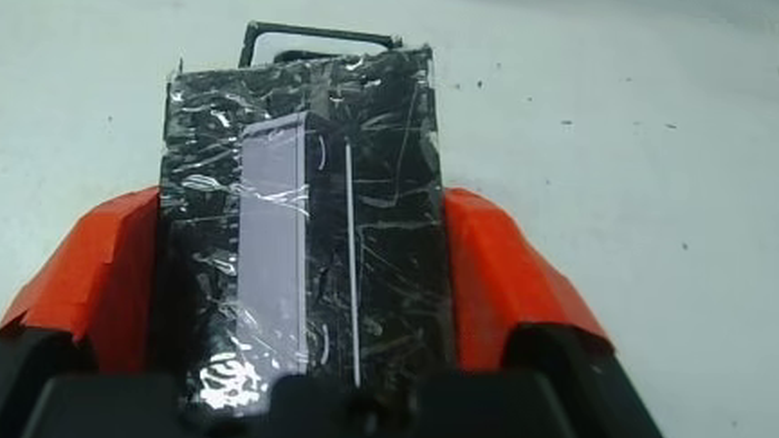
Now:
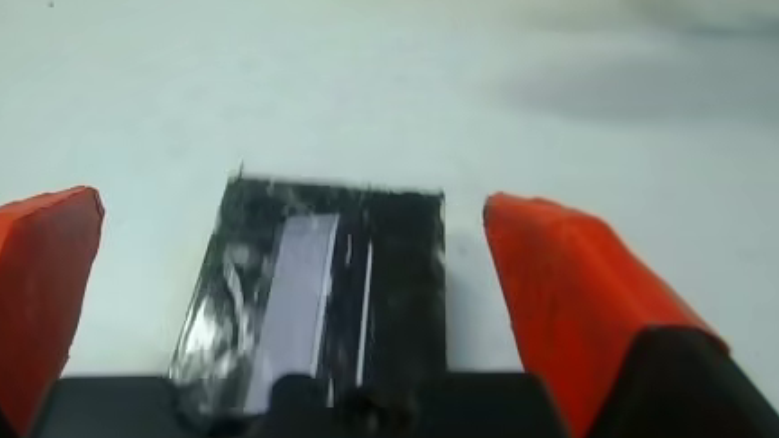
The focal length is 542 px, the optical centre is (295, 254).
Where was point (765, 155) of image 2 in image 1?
[635, 33]
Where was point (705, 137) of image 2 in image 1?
[590, 19]
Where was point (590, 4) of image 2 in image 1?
out of view
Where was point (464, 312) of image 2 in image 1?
hidden
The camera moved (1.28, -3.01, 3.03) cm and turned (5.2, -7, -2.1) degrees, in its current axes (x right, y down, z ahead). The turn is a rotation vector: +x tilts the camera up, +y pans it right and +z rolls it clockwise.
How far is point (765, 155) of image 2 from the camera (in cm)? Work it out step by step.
Same point in image 1: (635, 33)
Lens distortion: small
With the camera's turn undone = (635, 33) rotated by (-5.2, 7, 2.1) degrees = (730, 86)
Parallax in y = 86 - 155 = -69 px
Pixels from centre = 86 - 254 = -168 px
Depth = (focal length * move down - pixels from centre * move ahead) / parallax = (542 * (-3.01) - (-168) * 3.03) / (-69) = (-1631.42 - (-509.04)) / (-69) = -1122.38 / (-69) = 16.3 cm
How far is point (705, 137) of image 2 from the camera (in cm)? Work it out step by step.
Same point in image 1: (590, 19)
Lens distortion: small
With the camera's turn undone = (590, 19) rotated by (-5.2, 7, 2.1) degrees = (678, 72)
Parallax in y = 72 - 137 = -65 px
Pixels from centre = 72 - 254 = -182 px
Depth = (focal length * move down - pixels from centre * move ahead) / parallax = (542 * (-3.01) - (-182) * 3.03) / (-65) = (-1631.42 - (-551.46)) / (-65) = -1079.96 / (-65) = 16.6 cm
